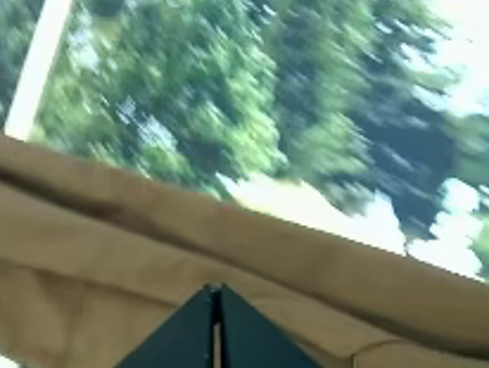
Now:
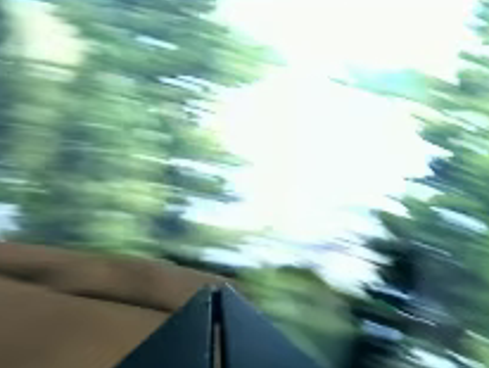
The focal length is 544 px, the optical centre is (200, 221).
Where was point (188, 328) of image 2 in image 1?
on the gripper
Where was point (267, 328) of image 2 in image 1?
on the gripper
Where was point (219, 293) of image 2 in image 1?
on the gripper
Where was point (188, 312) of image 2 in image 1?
on the gripper
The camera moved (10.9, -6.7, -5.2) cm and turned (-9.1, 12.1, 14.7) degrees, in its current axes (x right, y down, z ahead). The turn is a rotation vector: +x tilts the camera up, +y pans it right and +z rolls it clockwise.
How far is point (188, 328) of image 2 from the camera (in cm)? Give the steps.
Match in image 1: it moves with the camera, so can't triangulate
Depth by eye: about 15.7 cm
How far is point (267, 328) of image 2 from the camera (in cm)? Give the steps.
Match in image 1: it moves with the camera, so can't triangulate
Depth by eye: about 15.8 cm
